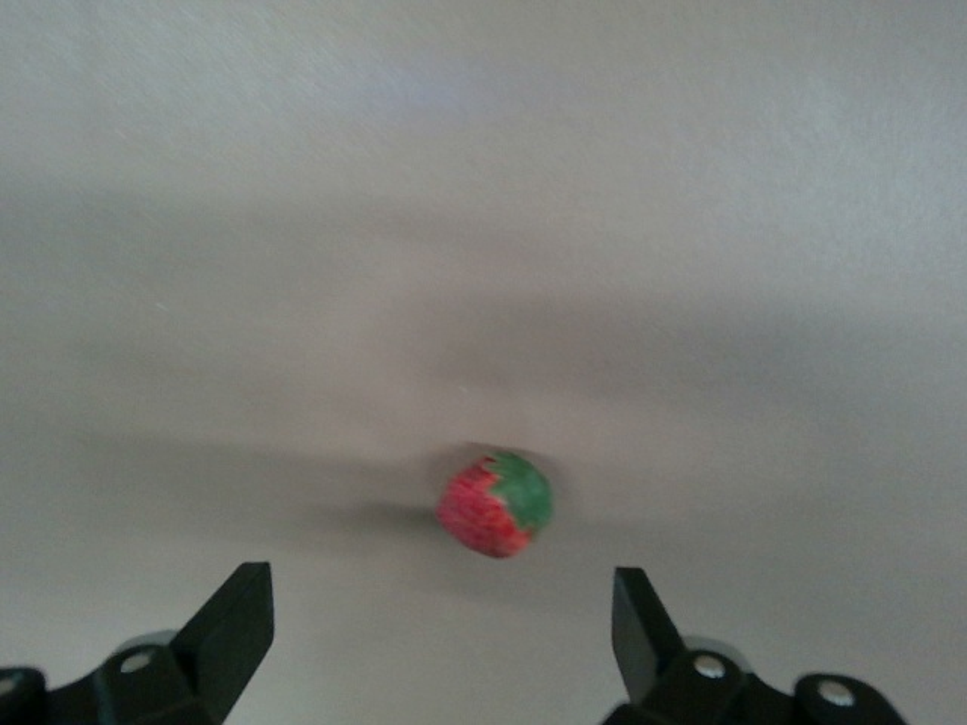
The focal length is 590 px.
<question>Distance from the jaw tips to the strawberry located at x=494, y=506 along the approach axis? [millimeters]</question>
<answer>20</answer>
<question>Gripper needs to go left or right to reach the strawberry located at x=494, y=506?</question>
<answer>right</answer>
